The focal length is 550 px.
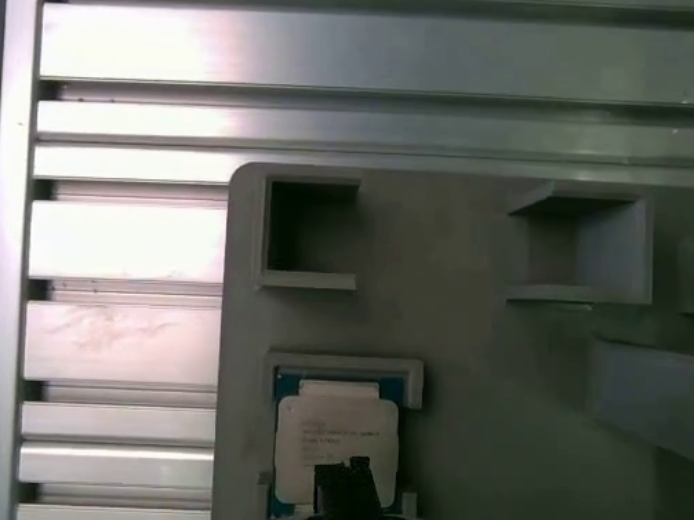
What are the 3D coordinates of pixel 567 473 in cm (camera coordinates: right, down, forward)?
(8.4, 8.2, 21.2)

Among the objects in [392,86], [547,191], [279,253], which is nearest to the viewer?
[547,191]

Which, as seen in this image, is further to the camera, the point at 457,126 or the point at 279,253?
the point at 457,126

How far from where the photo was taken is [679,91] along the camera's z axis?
0.755ft

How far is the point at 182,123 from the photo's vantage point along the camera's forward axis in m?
0.22

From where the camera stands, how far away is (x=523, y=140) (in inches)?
8.87

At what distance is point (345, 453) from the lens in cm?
19.2

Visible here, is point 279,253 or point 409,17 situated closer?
point 279,253

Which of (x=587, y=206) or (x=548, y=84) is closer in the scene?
(x=587, y=206)

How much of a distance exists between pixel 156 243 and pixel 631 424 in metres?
0.18

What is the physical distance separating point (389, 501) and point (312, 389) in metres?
0.05

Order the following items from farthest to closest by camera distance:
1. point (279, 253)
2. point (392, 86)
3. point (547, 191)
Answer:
point (392, 86)
point (279, 253)
point (547, 191)

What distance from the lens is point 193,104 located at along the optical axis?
0.712 feet

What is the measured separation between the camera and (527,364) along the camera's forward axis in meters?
0.21

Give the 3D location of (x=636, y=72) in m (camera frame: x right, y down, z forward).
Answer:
(0.117, -0.076, 0.229)

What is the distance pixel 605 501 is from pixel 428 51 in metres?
0.19

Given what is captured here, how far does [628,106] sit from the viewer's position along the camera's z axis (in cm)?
22.9

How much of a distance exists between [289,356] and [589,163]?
14.3cm

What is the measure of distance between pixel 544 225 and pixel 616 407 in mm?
71

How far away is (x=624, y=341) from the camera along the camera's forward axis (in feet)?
0.71

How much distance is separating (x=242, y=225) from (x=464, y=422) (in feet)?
0.37

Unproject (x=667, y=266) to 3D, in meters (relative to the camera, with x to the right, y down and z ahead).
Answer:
(0.124, 0.003, 0.219)

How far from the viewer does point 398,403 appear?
197mm
